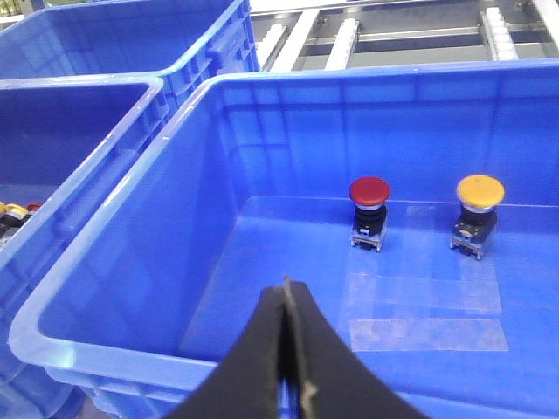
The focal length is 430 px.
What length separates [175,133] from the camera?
0.38m

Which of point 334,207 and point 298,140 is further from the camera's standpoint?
point 334,207

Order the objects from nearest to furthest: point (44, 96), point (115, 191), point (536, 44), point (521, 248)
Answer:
1. point (115, 191)
2. point (521, 248)
3. point (44, 96)
4. point (536, 44)

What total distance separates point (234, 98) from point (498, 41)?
1.977 ft

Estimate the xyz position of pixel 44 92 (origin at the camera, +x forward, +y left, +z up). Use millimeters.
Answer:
(510, 273, 125)

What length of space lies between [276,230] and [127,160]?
0.595ft

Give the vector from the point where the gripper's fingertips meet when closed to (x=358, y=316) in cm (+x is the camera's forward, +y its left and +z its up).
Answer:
(28.0, -7.2, -7.5)

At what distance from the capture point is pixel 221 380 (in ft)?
0.24

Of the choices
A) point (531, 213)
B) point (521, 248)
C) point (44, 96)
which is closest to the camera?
point (521, 248)

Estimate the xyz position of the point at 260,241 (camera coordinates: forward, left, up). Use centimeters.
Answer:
(48.3, 1.8, -4.7)

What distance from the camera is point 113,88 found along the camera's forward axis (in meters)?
0.48

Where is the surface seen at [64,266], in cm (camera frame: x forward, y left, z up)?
(26.7, 13.1, -4.1)

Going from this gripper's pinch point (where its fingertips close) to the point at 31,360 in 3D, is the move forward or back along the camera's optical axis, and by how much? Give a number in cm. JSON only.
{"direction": "forward", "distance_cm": 10.1}

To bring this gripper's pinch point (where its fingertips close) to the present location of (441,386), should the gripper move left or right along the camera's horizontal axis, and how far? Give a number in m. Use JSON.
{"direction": "right", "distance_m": 0.125}

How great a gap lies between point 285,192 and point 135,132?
7.56 inches

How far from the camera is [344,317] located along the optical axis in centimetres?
39.7

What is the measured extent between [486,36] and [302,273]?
69.0cm

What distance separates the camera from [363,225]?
0.43 m

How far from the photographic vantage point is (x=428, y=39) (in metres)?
0.97

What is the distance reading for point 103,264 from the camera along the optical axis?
0.29m

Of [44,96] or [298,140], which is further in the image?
[44,96]

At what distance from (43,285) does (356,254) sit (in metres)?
0.29

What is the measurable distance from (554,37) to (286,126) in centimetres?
54.6

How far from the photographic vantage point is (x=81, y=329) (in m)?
0.28

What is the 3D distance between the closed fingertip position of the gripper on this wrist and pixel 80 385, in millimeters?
172

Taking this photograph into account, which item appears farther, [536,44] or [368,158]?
[536,44]

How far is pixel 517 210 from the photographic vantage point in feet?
1.49
